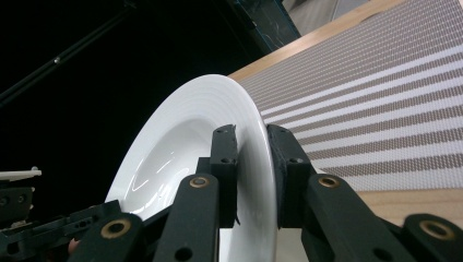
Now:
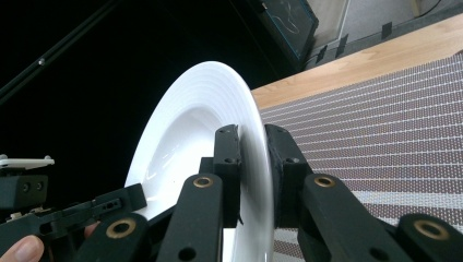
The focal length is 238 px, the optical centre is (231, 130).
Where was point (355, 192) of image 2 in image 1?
[294, 101]
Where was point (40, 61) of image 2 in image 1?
[56, 60]
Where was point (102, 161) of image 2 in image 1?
[102, 154]
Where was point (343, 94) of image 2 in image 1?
[296, 56]
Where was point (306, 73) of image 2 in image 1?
[275, 52]
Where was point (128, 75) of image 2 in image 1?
[130, 79]
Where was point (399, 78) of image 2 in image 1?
[329, 40]
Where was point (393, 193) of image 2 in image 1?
[314, 94]
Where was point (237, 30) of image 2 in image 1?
[230, 43]
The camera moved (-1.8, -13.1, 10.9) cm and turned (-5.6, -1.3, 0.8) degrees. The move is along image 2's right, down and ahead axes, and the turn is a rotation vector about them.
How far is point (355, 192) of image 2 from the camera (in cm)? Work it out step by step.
Same point in image 1: (294, 101)
Lens distortion: small
Corrected for the turn = (294, 101) rotated by (5.6, 1.3, -0.8) degrees = (300, 76)
Shift in y = 76 - 192 = -116 px
Pixels from centre = 76 - 130 = -54 px
Depth = (focal length × move down - pixels from centre × move ahead) / shift = (238 × (-13.1) - (-54) × 10.9) / (-116) = (-3117.8 - (-588.6)) / (-116) = -2529.2 / (-116) = 21.8 cm
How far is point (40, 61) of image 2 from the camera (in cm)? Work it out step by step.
Same point in image 1: (56, 60)
Lens distortion: small
Corrected for the turn = (56, 60) rotated by (5.6, 1.3, -0.8) degrees = (57, 38)
Shift in y = 38 - 61 = -23 px
Pixels from centre = 38 - 130 = -92 px
Depth = (focal length × move down - pixels from centre × move ahead) / shift = (238 × (-13.1) - (-92) × 10.9) / (-23) = (-3117.8 - (-1002.8)) / (-23) = -2115 / (-23) = 92.0 cm
